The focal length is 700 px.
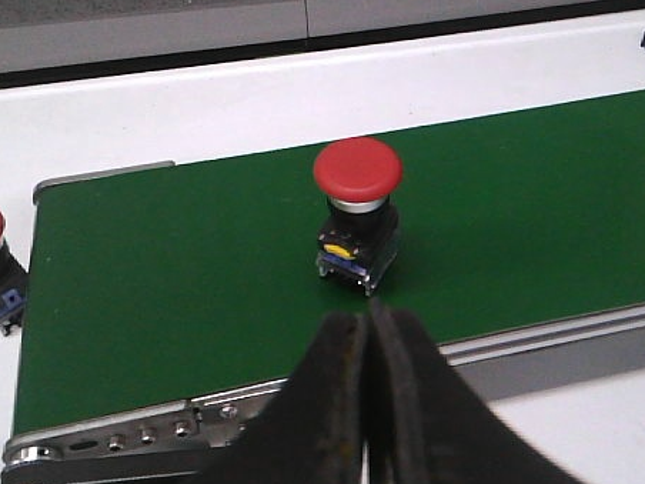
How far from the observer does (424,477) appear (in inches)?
2.77

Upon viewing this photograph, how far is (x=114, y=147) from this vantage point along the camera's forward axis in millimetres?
524

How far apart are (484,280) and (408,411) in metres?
0.276

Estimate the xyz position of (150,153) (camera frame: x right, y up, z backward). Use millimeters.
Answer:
(-126, 65, -519)

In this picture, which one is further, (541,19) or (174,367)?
(541,19)

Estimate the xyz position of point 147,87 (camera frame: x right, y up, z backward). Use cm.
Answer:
(-14.0, 12.4, -56.6)

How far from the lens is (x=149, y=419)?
12.58 inches

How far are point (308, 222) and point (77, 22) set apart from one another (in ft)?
0.940

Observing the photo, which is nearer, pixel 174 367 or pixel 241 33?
pixel 174 367

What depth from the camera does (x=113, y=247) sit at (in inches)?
14.90

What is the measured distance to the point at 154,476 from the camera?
31.6 cm

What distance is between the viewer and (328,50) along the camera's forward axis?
592mm

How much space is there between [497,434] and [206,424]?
26.8 centimetres

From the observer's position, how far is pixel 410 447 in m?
0.078

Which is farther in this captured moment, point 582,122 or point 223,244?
point 582,122

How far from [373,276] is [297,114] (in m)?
0.235

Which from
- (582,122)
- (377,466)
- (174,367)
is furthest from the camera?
(582,122)

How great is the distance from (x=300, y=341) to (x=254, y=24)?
32.5 cm

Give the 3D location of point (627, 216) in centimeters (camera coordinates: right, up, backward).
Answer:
(16.5, 1.4, -37.1)

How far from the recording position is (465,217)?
37.7 cm

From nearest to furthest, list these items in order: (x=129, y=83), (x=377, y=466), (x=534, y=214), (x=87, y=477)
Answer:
1. (x=377, y=466)
2. (x=87, y=477)
3. (x=534, y=214)
4. (x=129, y=83)

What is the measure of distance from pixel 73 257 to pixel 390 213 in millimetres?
169

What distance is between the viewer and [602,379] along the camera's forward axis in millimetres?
390
